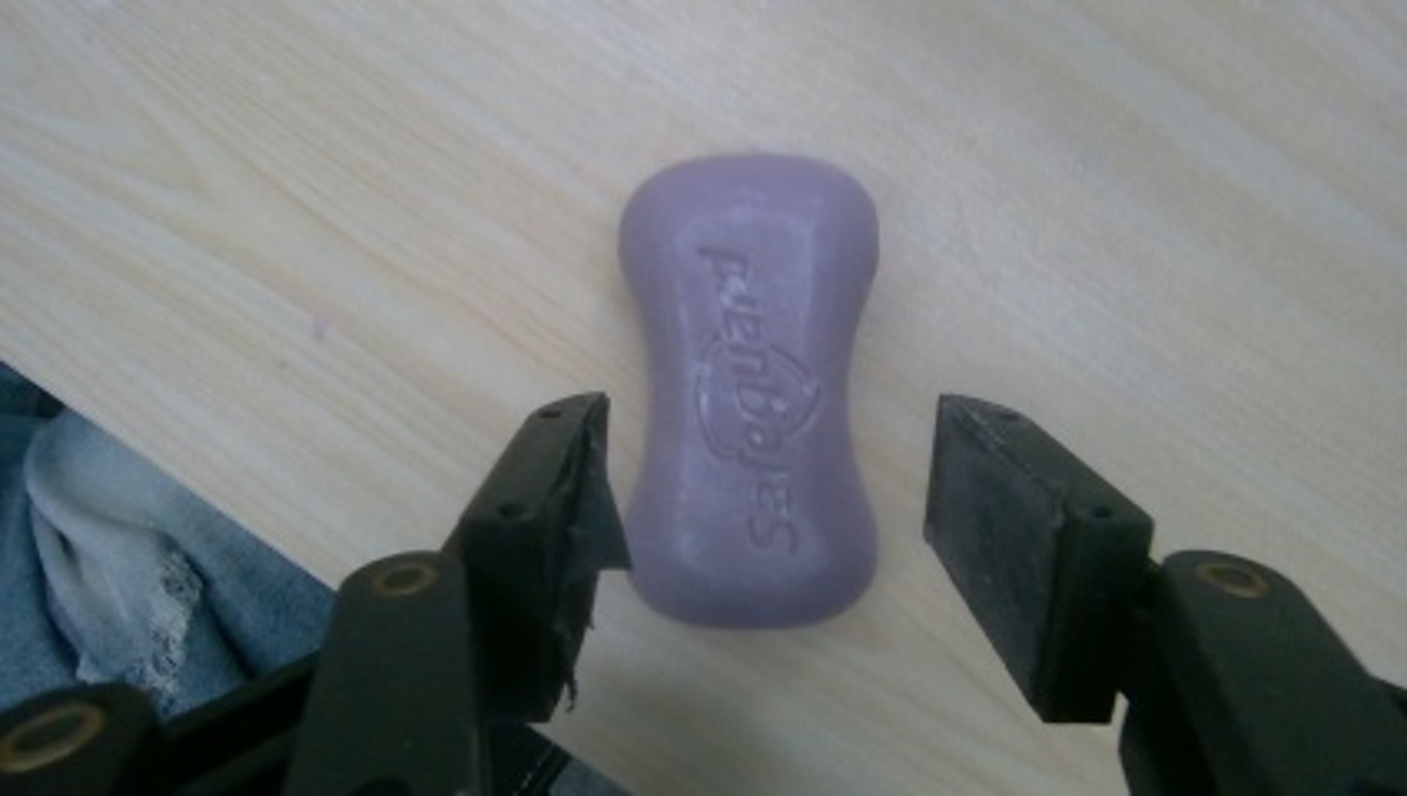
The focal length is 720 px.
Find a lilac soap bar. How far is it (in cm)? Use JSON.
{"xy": [748, 227], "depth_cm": 13.4}
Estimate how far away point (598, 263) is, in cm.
16.9
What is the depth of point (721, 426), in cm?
13.5
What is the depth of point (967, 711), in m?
0.169
